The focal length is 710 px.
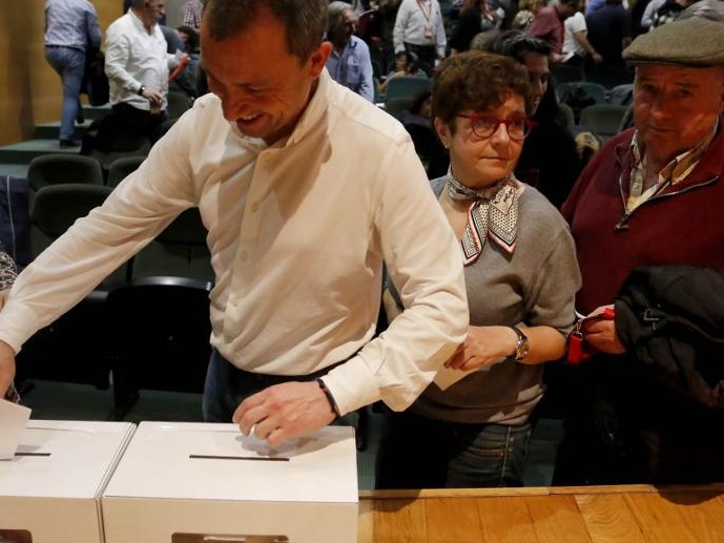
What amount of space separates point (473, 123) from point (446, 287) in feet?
1.57

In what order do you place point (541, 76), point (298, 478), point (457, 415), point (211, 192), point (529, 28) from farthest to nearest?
point (529, 28)
point (541, 76)
point (457, 415)
point (211, 192)
point (298, 478)

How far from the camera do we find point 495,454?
1579 millimetres

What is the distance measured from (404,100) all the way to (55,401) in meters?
3.74

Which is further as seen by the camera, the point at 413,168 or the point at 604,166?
the point at 604,166

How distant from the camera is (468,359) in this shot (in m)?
1.30

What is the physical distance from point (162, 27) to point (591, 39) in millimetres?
5147

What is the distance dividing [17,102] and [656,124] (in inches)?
275

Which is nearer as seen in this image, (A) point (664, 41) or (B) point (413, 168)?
(B) point (413, 168)

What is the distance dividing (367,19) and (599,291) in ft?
19.4

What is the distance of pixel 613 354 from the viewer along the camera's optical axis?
1523 mm

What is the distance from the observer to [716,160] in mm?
1426

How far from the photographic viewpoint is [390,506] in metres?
1.34

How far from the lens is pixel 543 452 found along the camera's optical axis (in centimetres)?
285

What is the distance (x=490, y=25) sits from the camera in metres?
8.54

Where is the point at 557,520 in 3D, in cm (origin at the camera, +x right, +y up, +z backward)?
(35, -45, -134)

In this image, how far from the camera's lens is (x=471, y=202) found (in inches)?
59.6

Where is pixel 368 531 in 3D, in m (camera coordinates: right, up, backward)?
(0.01, -0.46, -1.27)

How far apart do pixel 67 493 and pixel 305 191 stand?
1.87 feet

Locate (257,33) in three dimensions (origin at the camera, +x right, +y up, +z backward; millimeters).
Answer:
(-143, 327, -964)

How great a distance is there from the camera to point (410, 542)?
1256mm

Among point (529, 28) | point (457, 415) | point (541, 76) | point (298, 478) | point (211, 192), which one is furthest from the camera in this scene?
point (529, 28)

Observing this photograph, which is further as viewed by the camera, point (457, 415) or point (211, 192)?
point (457, 415)
